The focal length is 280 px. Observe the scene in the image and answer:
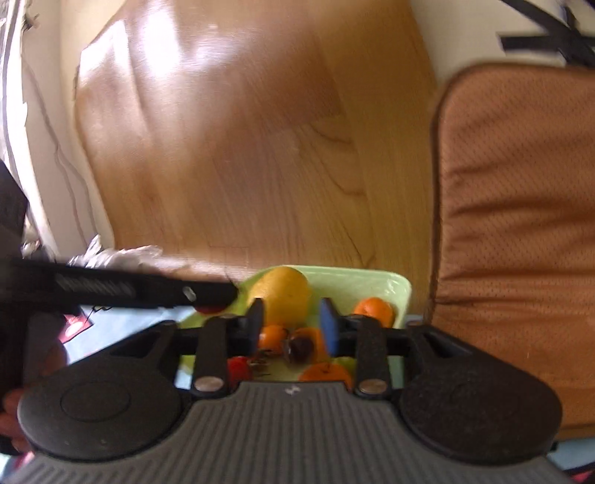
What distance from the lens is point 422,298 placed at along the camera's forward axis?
26.4 centimetres

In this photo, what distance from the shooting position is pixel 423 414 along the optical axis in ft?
0.14

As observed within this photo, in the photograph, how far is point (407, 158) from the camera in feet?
0.77

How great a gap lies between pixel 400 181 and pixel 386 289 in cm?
10.3

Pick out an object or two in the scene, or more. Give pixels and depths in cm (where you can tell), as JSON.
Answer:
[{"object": "yellow fruit", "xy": [286, 294], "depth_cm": 24.7}, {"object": "dark brown fruit", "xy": [298, 348]}]

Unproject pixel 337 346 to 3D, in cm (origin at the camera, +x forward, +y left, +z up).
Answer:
(9.5, -1.7, -3.9)

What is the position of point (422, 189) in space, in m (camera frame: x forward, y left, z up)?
(0.240, -0.124, 0.048)

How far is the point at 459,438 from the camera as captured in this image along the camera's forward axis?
34 mm

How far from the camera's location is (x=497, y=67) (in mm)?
146

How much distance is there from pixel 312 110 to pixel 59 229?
816mm

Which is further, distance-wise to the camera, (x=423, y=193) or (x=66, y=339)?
(x=66, y=339)

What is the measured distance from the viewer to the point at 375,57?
19.2 centimetres

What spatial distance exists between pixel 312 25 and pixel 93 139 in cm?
57.9

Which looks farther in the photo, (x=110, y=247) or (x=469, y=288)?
(x=110, y=247)

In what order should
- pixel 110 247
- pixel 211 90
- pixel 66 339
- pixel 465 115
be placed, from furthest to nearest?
pixel 110 247
pixel 66 339
pixel 211 90
pixel 465 115

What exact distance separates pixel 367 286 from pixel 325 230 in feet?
0.30

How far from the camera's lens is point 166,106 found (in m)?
0.34

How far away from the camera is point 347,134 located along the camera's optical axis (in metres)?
0.25
